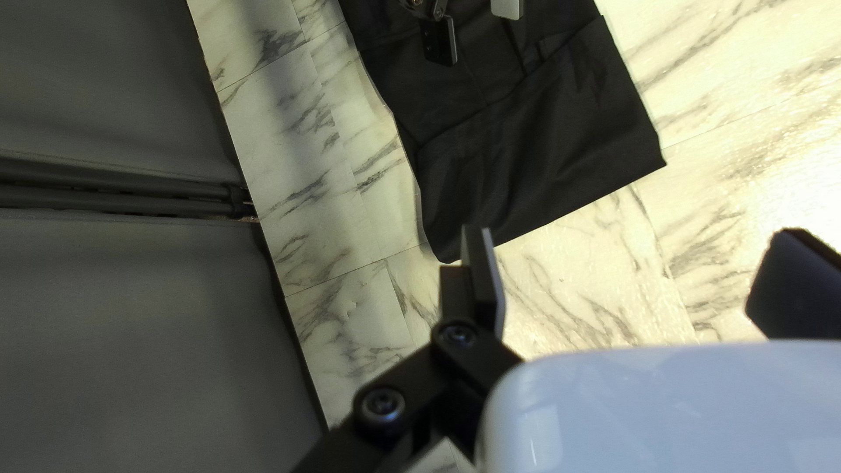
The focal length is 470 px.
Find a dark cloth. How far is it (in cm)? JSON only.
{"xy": [527, 130], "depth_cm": 53.4}
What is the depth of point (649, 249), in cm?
51.5
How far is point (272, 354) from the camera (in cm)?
61.5
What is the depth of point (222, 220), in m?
0.633
